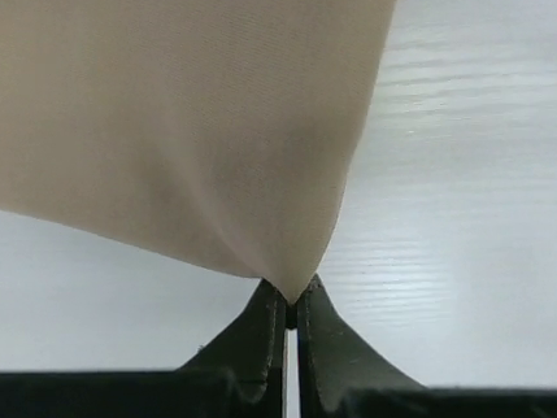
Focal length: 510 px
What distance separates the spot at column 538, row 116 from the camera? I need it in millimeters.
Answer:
roughly 186 mm
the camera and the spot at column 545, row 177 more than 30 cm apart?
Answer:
no
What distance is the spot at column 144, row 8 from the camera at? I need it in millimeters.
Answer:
roughly 174 mm
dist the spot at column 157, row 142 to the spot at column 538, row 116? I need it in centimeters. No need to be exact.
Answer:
roughly 14 cm
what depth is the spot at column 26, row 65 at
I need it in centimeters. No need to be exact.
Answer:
roughly 18 cm
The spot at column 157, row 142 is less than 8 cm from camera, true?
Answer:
no
